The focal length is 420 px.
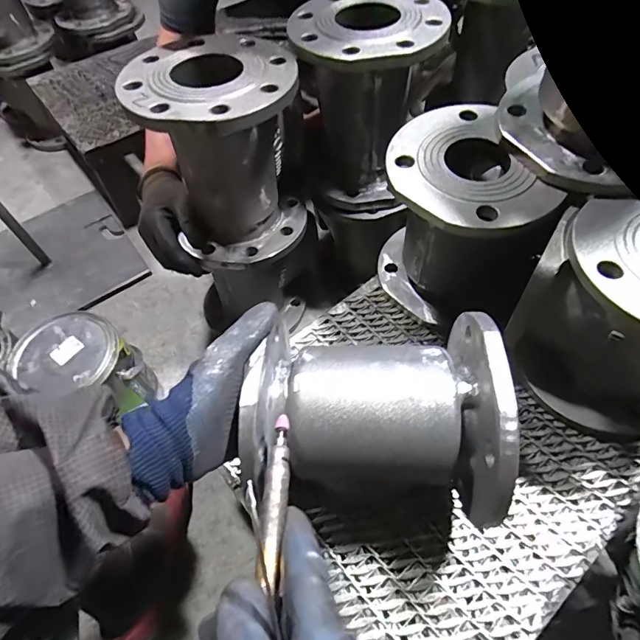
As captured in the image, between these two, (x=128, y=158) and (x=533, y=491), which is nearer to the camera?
(x=533, y=491)

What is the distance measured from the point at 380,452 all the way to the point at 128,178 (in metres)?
0.90

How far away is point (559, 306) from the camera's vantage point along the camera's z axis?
398mm

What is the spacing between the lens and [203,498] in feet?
2.12

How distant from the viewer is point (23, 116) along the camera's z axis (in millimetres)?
1217

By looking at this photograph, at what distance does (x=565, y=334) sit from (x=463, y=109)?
0.26 metres

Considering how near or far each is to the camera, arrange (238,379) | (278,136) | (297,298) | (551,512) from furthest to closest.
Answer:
(297,298) > (278,136) > (551,512) > (238,379)

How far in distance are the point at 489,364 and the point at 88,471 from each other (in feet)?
0.89

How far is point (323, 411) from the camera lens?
13.23 inches

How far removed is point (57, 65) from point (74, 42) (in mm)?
73

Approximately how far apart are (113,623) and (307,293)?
570mm

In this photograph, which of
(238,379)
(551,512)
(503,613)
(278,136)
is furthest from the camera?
(278,136)

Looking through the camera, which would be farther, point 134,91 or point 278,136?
point 278,136

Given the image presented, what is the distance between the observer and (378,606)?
1.295ft

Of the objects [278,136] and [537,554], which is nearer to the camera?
[537,554]

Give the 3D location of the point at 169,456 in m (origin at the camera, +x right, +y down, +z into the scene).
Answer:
(-0.099, 0.090, 0.280)

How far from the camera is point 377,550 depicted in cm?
42.0

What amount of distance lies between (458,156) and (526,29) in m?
0.25

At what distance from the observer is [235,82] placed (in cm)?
44.1

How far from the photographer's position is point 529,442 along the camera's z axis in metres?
0.47

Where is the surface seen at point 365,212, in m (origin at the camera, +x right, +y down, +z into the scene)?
(0.069, -0.164, 0.648)

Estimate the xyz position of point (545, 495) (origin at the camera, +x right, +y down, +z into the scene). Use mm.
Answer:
(233, 180, 436)

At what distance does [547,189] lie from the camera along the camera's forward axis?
398 millimetres
